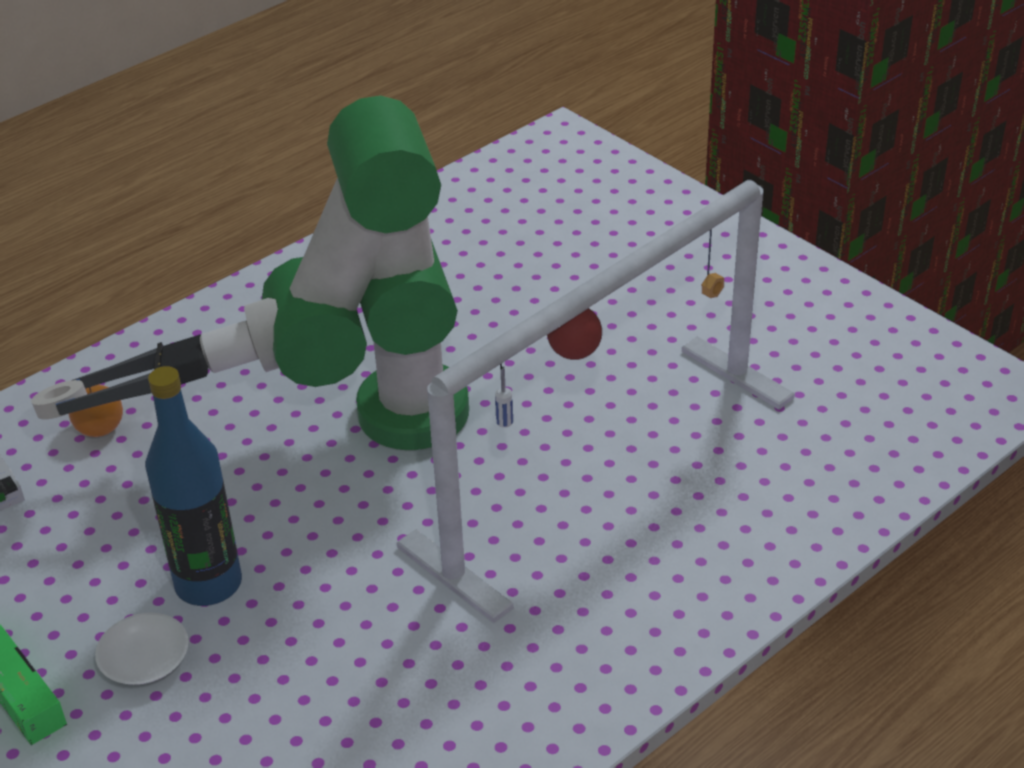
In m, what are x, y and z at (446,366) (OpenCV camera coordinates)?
(-0.082, -0.022, 2.061)

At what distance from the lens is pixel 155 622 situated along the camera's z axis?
1785mm

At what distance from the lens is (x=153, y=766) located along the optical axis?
1.658 metres

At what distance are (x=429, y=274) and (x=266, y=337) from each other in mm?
198

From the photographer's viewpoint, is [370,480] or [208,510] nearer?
[208,510]

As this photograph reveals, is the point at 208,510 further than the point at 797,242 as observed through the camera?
No

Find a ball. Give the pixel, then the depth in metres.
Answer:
(577, 336), 1.749 metres

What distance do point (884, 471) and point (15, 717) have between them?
1.009 meters

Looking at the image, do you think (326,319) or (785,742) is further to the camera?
(785,742)

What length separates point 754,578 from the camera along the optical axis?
5.992 feet

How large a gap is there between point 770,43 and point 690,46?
1.872m

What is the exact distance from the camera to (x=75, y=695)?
5.672 ft

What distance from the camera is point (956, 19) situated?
269.4 centimetres

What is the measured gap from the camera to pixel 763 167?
9.353ft

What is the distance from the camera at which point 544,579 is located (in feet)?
6.016

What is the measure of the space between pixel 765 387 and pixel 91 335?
6.657 feet

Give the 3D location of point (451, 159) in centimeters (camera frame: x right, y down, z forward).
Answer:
(-15.2, -56.3, 414.1)

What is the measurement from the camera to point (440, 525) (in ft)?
5.814
